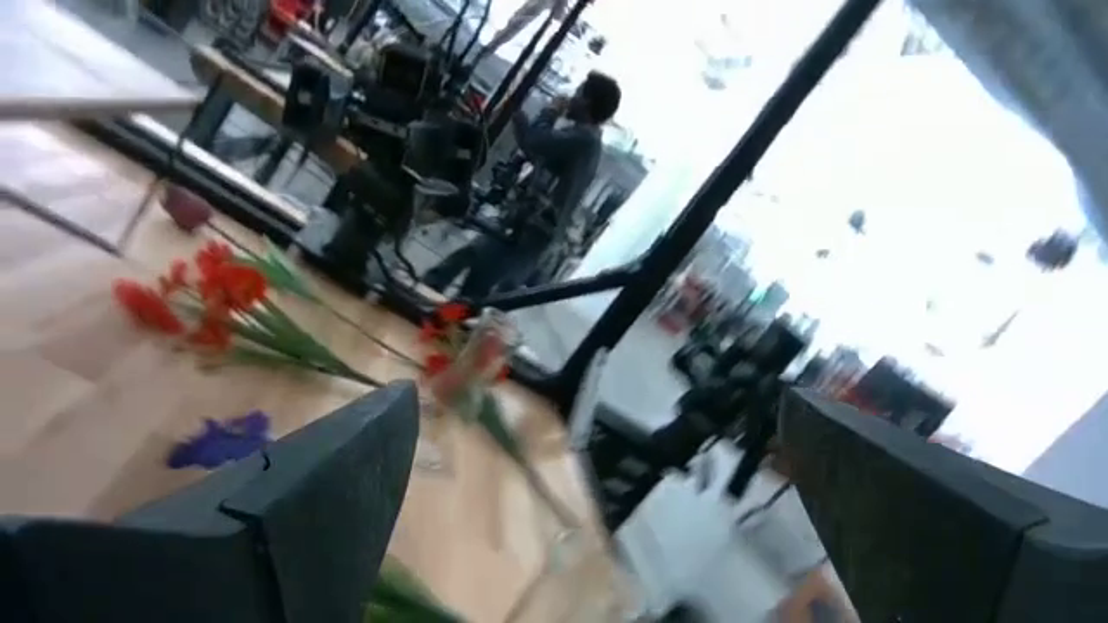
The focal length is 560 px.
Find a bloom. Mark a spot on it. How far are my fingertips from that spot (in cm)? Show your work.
Where the fingertips would meet: at (609, 414), depth ≈ 11.0 cm
Bloom: at (141, 300), depth ≈ 40.9 cm
Ahead = object depth − fingertip depth = 40.9 − 11.0 = 29.9 cm
Right of the fingertips ≈ -31.7 cm
Down from the fingertips ≈ -3.1 cm
Distance = √(ahead² + right² + down²) = √(29.9² + (-31.7)² + (-3.1)²) = 43.7 cm
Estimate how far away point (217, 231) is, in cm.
59.0
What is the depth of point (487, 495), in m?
0.507
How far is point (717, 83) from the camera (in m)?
3.922
